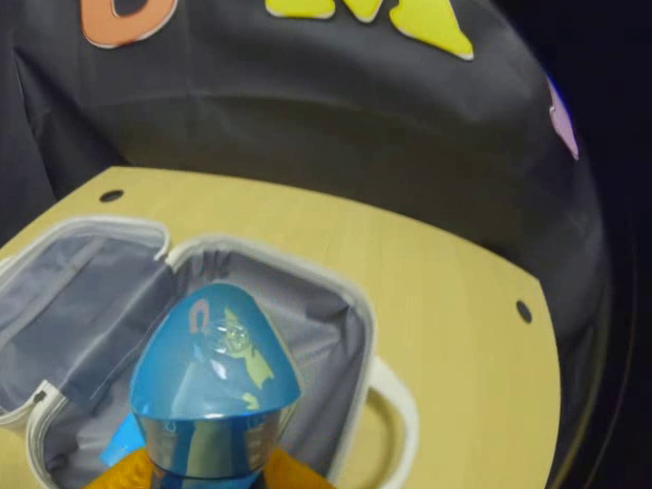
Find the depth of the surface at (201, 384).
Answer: It's roughly 2.5 in from the lens.
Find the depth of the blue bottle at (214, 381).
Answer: It's roughly 2.5 in from the lens.
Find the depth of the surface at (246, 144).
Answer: It's roughly 24.7 in from the lens.
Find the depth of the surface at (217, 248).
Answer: It's roughly 13.9 in from the lens.
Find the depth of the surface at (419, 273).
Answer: It's roughly 18.9 in from the lens.
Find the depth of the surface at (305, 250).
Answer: It's roughly 19.1 in from the lens.
